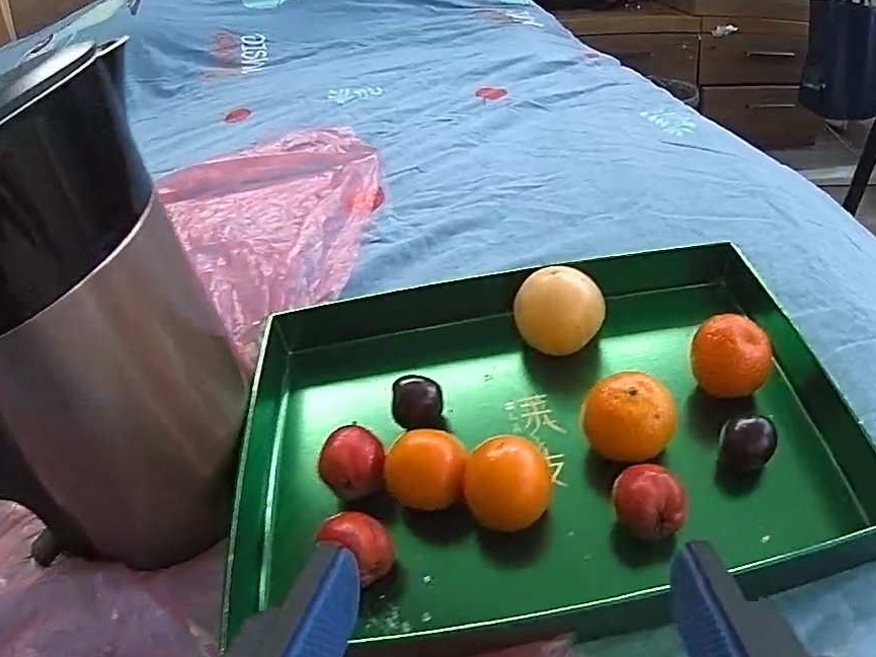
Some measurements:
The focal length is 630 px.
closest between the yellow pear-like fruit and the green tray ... The green tray.
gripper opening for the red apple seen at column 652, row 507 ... 3.2 cm.
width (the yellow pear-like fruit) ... 5.1 cm.
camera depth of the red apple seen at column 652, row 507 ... 25.4 cm.
